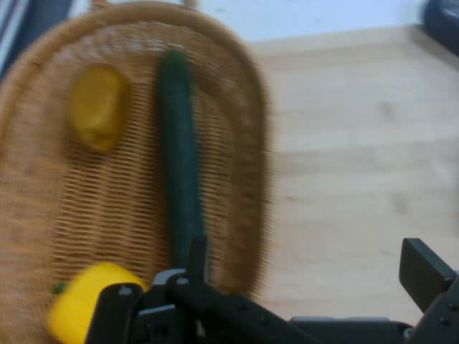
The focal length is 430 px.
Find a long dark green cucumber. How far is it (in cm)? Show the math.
Position in the image: (185, 222)
Edges: (162, 160), (197, 157)
Apparent size = √((197 - 162)² + (160 - 157)²) = 35 px
Actual size ≈ 3.3 cm
Depth = focal length × actual size / apparent size = 430 × 3.3 / 35 = 40.5 cm
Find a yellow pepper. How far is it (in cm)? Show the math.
Position in the image: (99, 97)
Edges: (92, 149), (104, 66)
Apparent size = √((104 - 92)² + (149 - 66)²) = 84 px
Actual size ≈ 8.2 cm
Depth = focal length × actual size / apparent size = 430 × 8.2 / 84 = 42.0 cm
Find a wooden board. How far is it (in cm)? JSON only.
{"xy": [366, 99], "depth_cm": 45.3}
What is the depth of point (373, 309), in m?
0.387
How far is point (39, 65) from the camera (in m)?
0.436
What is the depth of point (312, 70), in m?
0.472
